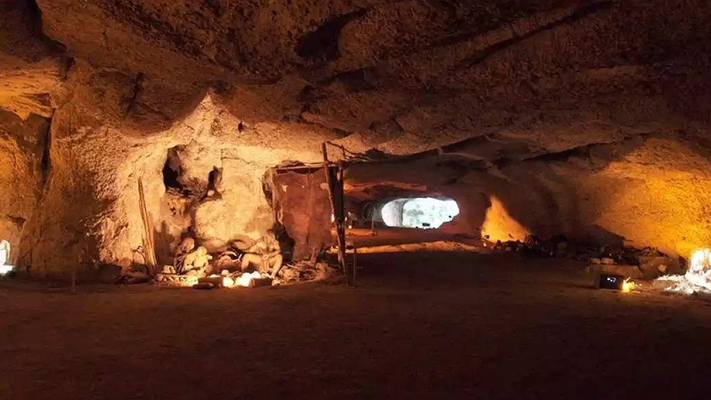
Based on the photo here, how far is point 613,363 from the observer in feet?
13.2

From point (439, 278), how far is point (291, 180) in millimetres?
3795

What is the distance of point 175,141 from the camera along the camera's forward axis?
790 cm

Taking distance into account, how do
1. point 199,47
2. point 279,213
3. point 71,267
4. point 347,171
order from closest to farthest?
point 199,47 < point 71,267 < point 279,213 < point 347,171

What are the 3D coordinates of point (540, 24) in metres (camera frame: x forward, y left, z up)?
(4.67, -1.75, 1.67)

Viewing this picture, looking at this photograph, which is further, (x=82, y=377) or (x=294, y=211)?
(x=294, y=211)

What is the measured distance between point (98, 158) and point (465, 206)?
42.4 ft

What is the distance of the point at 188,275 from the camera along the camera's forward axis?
7.90 metres

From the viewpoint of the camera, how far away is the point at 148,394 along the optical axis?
121 inches

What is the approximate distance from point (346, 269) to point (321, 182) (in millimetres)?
2898

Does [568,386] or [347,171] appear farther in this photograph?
[347,171]

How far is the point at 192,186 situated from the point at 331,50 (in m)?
5.10

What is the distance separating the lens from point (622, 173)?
31.4 ft

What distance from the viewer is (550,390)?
11.0ft

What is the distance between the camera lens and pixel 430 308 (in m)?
6.01

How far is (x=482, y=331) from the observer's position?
491cm

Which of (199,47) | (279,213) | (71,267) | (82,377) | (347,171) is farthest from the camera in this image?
(347,171)

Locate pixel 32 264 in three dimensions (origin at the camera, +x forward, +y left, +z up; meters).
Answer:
(7.39, 5.04, -1.00)

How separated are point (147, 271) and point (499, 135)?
664 centimetres

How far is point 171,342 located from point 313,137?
182 inches

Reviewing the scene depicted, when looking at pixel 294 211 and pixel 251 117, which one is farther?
pixel 294 211

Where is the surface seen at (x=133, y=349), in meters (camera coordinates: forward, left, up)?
(3.99, 1.85, -1.24)

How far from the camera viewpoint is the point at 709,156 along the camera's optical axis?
7758 mm
